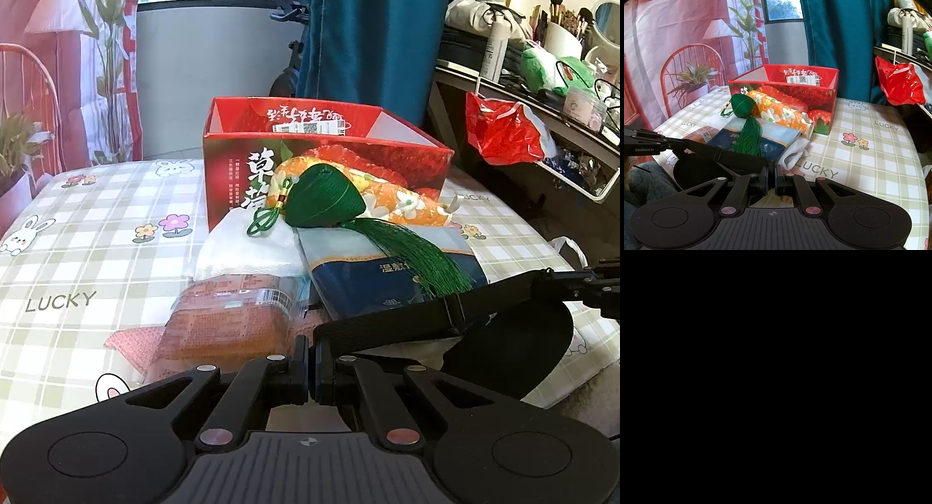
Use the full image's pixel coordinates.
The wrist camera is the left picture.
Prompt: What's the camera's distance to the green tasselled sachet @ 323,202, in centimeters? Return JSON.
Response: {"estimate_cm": 26.3}

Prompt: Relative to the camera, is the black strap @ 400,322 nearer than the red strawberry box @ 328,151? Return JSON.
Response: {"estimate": true}

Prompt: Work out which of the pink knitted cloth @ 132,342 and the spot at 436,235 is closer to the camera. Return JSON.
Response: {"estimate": "pink knitted cloth @ 132,342"}

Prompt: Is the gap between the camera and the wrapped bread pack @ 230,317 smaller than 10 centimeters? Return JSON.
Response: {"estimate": false}

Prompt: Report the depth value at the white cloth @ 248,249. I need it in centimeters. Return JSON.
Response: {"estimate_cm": 26.2}

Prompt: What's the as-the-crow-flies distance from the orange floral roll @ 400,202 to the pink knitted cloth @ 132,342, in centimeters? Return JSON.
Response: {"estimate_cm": 29.3}

